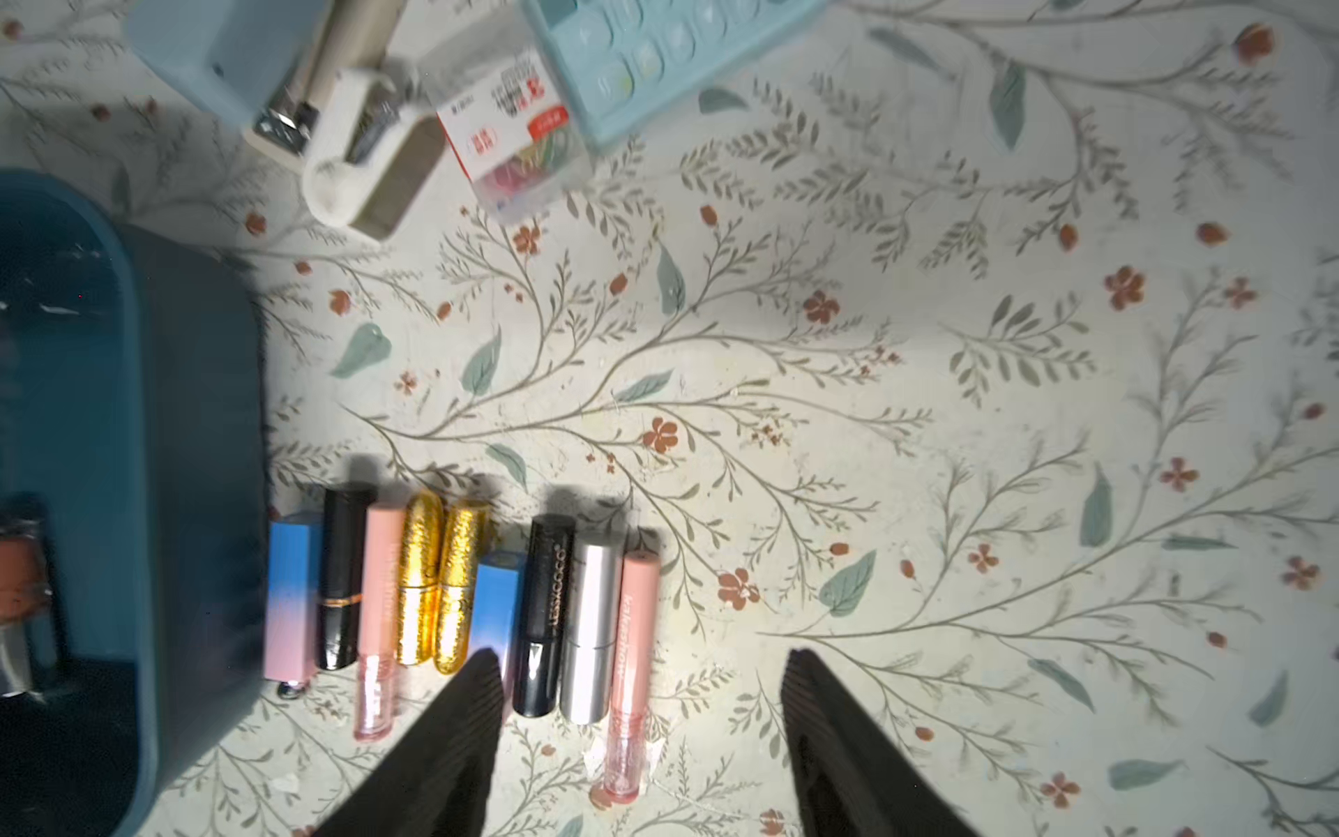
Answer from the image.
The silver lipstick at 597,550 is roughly 22 mm across.
